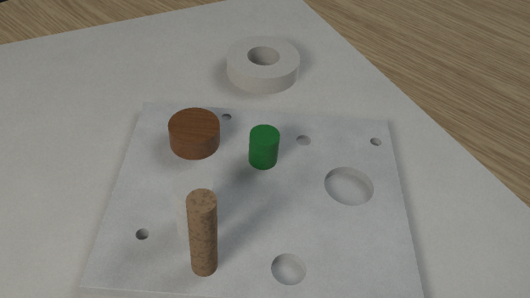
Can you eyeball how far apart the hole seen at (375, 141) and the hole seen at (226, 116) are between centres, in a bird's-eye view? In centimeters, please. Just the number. 12.8
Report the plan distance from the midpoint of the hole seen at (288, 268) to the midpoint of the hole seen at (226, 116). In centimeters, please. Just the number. 15.0
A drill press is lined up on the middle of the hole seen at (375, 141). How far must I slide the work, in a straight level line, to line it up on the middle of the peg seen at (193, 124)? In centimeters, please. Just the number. 15.0
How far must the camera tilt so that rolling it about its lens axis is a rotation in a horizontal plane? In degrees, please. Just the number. 44
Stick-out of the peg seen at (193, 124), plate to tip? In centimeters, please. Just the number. 1.9
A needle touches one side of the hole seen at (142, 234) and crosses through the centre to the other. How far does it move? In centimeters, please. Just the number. 0.9
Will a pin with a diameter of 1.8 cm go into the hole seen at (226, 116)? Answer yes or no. No
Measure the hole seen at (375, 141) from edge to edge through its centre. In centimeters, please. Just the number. 0.9
